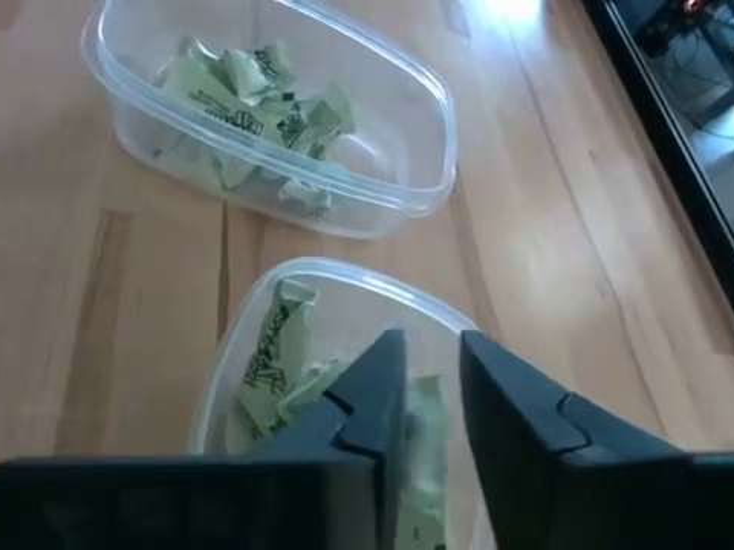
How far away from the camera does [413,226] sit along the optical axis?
0.830 feet

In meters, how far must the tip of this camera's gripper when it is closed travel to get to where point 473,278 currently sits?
0.150

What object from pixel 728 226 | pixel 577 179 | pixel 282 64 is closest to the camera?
pixel 282 64

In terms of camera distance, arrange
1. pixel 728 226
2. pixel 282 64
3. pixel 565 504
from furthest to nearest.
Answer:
1. pixel 728 226
2. pixel 282 64
3. pixel 565 504

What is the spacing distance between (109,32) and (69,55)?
2.30 inches

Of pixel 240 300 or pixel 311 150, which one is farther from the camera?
pixel 311 150

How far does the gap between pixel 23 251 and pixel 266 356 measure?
3.74 inches

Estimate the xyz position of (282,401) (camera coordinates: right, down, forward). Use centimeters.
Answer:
(-2.4, 3.6, 14.6)

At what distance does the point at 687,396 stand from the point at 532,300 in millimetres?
114

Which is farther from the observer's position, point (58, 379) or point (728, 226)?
point (728, 226)

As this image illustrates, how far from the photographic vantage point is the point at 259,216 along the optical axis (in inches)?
8.58

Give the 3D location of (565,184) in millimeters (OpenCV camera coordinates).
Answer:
(135, -62, 333)

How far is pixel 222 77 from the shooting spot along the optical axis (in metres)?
0.208

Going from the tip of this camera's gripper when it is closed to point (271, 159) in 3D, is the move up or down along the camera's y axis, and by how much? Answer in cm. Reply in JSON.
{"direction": "up", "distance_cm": 5.9}

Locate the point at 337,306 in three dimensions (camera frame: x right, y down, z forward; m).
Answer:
(-0.009, 0.009, 0.152)

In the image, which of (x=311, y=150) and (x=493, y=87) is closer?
(x=311, y=150)

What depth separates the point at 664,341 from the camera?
0.965 ft

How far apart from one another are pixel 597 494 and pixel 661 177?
16.74 inches

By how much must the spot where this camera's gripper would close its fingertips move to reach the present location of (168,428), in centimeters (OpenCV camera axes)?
(-8.1, 3.1, 5.6)

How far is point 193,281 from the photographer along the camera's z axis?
19.1cm

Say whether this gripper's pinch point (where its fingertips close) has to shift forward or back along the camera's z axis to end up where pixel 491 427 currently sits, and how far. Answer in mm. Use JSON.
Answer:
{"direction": "back", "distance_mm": 23}

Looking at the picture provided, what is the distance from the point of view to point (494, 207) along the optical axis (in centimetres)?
28.9

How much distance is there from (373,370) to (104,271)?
0.135 meters

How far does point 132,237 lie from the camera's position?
19.0cm

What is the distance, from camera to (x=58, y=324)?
16.6 centimetres

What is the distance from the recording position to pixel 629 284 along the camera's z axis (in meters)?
0.307

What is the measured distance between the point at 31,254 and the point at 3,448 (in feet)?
0.206
